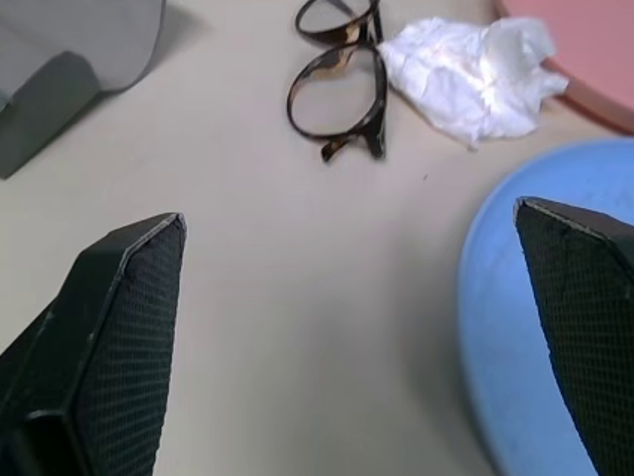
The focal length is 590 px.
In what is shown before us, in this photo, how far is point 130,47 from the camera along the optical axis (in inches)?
10.69

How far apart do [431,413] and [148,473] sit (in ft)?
0.44

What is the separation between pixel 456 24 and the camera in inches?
11.48

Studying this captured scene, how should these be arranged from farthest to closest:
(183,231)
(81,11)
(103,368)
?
1. (81,11)
2. (183,231)
3. (103,368)

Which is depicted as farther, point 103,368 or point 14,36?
point 14,36

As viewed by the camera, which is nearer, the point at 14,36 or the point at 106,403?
the point at 106,403

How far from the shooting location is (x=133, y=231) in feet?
0.28

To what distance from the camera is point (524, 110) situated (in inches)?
10.68

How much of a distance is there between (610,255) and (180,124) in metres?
0.21

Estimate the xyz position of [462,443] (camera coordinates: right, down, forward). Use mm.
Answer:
(46, 64, 193)

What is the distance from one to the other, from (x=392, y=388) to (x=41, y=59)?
0.18 meters

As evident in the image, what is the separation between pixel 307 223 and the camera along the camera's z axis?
0.772 ft

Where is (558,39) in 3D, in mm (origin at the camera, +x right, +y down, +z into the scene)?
(134, -110, 326)

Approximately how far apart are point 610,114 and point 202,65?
7.83 inches

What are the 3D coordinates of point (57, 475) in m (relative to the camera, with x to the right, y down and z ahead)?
(-0.026, 0.024, 0.061)

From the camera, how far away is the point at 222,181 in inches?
9.49

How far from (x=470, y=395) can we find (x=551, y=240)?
12.3cm

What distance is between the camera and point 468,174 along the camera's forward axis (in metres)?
0.26

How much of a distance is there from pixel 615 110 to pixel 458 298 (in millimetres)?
149

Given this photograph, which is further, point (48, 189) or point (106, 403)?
point (48, 189)

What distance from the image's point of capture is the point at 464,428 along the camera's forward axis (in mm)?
196

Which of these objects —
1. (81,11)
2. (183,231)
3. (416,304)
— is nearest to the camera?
(183,231)

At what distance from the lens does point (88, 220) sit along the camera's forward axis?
0.22m
